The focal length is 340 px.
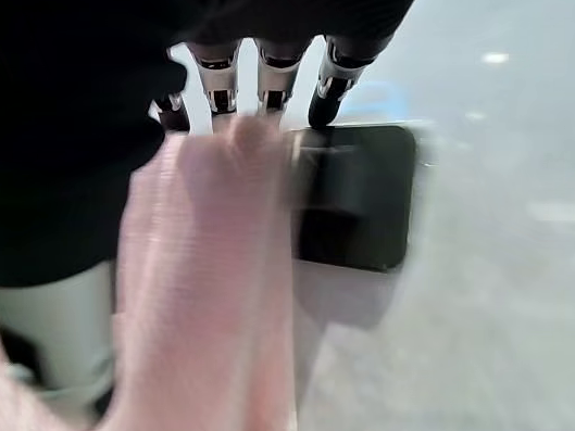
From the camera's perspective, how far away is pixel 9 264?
0.161ft

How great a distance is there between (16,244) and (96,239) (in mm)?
11

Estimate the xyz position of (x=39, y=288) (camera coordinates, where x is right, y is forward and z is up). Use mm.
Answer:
(-40, 52, -12)

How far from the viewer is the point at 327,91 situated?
0.158 m

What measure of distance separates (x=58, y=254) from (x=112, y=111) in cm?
2.4

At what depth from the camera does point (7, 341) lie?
57 mm

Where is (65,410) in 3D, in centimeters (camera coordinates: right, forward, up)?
(-4.8, 6.9, -4.3)

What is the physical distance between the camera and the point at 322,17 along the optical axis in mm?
85

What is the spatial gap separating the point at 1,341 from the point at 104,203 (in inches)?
1.35

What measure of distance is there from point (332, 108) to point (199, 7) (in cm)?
12.4

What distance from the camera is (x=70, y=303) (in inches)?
2.22

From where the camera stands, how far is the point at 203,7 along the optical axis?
60 millimetres

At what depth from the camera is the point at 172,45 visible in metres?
0.059

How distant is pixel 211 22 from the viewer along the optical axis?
0.245ft

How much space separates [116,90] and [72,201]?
0.018 meters

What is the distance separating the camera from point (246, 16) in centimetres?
8.1

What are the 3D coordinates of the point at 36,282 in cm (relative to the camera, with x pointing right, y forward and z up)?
(-4.1, 5.1, -1.1)
